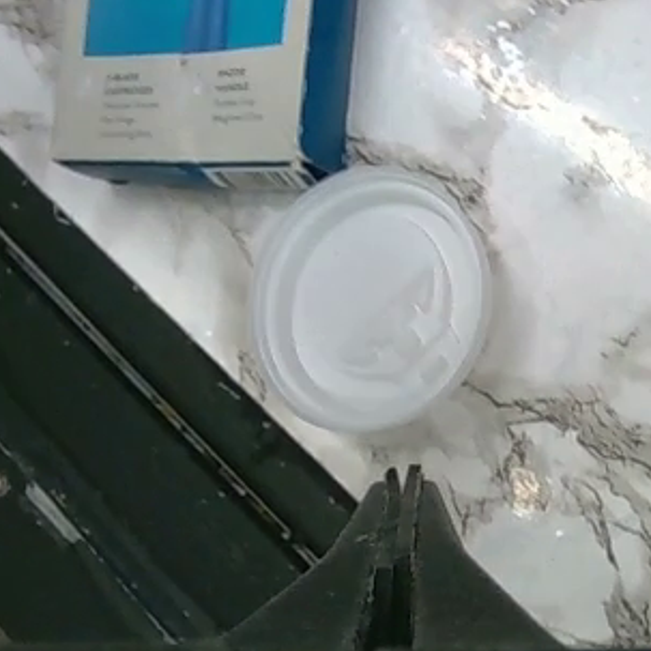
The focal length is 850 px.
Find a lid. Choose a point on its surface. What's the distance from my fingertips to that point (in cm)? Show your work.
Where the fingertips would meet: at (405, 503), depth: about 14.9 cm
Lid: at (374, 273), depth: about 30.6 cm
Ahead = object depth - fingertip depth = 30.6 - 14.9 = 15.7 cm
Right of the fingertips: about -1.7 cm
Down from the fingertips: about -6.2 cm
Distance = sqrt(ahead^2 + right^2 + down^2) = sqrt(15.7^2 + (-1.7)^2 + (-6.2)^2) = 17.0 cm
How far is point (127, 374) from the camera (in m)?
0.358
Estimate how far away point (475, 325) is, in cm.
28.7
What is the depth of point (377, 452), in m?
0.313
